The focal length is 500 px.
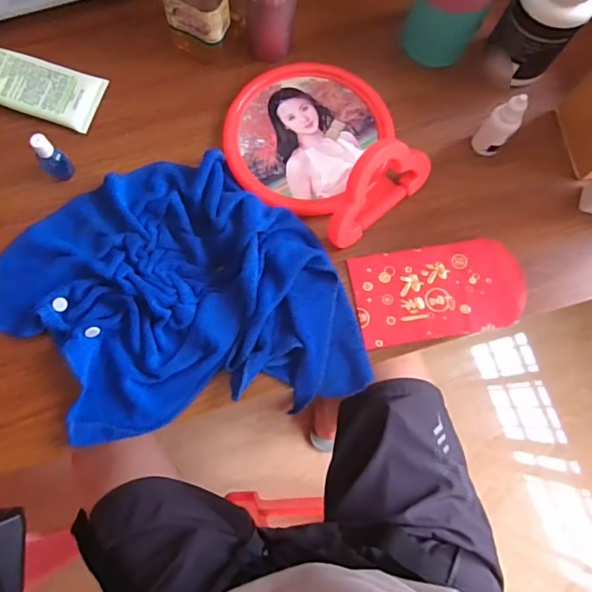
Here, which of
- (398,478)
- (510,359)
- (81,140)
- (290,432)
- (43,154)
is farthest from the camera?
(510,359)

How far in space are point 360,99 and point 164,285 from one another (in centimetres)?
25.1

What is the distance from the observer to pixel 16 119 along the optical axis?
44.5 centimetres

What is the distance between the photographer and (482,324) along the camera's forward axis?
434mm

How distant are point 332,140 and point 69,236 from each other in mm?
251

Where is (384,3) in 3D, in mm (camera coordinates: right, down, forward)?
(87, -294, 507)

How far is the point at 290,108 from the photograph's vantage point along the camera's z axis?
0.46 metres

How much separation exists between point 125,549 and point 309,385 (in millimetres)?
341

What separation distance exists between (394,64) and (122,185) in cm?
28.5

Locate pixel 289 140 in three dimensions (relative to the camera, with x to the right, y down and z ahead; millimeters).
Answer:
(-7, -143, 454)

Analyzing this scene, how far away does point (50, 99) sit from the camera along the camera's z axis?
1.461ft

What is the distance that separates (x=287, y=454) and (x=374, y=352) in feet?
2.39

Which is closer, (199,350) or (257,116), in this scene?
(199,350)

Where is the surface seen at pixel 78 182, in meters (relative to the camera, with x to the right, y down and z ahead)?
(-0.202, -0.105, 0.440)

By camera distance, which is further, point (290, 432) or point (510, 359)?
point (510, 359)

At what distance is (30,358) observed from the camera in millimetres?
399

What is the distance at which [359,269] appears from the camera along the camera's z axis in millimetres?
438

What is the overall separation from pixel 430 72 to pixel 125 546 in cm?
60.5

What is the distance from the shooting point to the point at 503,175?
472 mm

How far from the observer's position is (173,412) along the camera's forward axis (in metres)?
0.40

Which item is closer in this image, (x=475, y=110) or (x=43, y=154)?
(x=43, y=154)

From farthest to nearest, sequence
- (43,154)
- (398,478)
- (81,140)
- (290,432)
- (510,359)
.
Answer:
(510,359) → (290,432) → (398,478) → (81,140) → (43,154)

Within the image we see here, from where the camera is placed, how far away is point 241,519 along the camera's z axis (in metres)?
0.68
